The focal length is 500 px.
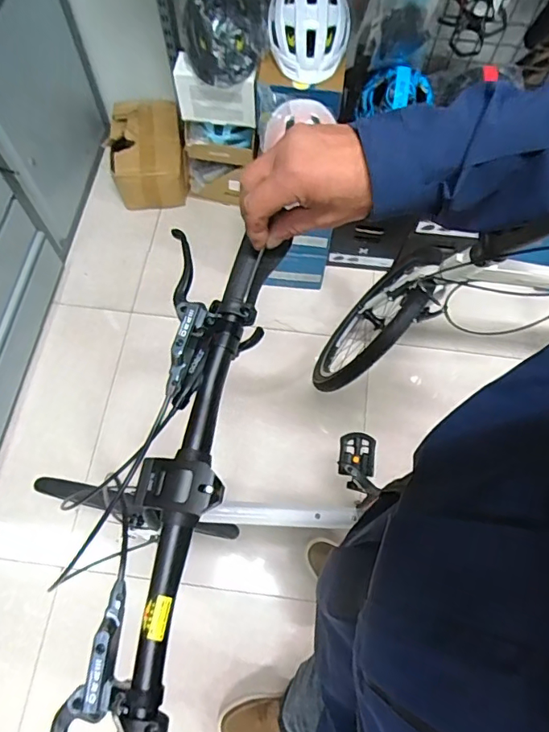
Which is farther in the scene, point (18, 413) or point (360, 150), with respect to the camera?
point (18, 413)

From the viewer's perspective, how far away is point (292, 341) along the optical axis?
155.0 cm

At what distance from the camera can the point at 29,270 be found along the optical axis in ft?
4.701

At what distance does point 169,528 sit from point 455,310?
1.321 m

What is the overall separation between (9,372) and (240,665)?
3.193 feet

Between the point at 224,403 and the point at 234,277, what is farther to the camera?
the point at 224,403

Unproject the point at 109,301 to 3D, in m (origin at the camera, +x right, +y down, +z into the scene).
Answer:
(-0.533, -0.209, 1.600)

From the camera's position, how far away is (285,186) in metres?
0.381

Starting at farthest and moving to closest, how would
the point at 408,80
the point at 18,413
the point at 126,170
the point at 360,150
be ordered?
the point at 126,170 → the point at 18,413 → the point at 408,80 → the point at 360,150

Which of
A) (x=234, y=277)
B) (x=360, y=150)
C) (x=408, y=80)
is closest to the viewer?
(x=360, y=150)

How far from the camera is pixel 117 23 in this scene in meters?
1.532

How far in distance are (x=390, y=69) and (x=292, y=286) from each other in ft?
2.131

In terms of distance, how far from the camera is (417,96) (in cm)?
126.7

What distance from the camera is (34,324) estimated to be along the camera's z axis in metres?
1.441

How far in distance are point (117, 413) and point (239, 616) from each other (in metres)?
0.637

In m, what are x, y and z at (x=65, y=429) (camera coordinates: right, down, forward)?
(-0.592, 0.181, 1.409)

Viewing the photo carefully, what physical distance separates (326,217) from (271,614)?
1.132 metres

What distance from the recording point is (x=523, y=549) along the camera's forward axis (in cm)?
22.6

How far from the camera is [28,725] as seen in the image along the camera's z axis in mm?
1142

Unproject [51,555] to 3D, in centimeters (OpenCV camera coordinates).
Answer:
(-58.5, 49.8, 130.5)

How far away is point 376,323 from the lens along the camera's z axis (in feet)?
4.408

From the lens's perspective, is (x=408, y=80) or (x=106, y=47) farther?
(x=106, y=47)

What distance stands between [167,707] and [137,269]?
4.094 ft
